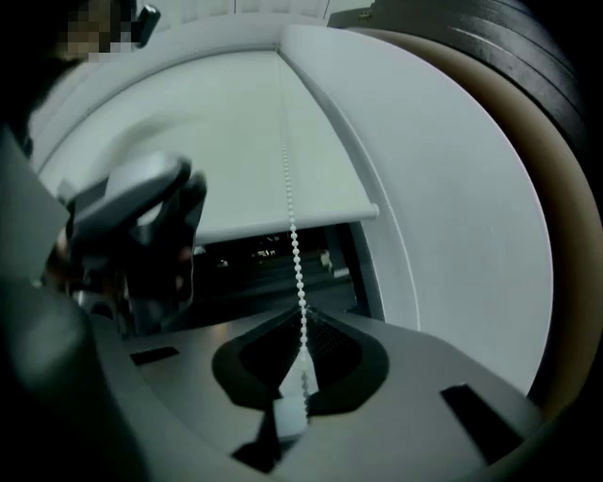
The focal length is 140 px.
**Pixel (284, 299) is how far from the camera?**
Somewhere near 24.4 centimetres.

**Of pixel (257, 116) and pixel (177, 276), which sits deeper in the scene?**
Pixel (257, 116) is deeper.

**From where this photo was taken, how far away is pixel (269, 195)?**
That's 20.0 centimetres.

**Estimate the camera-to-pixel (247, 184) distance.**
20.2 centimetres.

